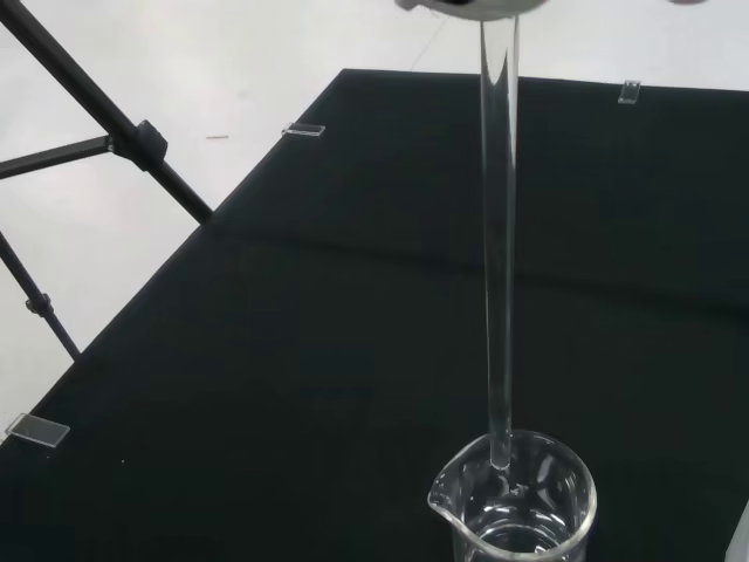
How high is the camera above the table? 386 millimeters.
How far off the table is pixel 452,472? 90 millimeters.
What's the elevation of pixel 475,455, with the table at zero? 89 millimeters.
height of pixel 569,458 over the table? 91 millimeters.
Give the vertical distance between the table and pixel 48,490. 0 millimeters.
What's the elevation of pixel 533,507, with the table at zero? 37 millimeters.
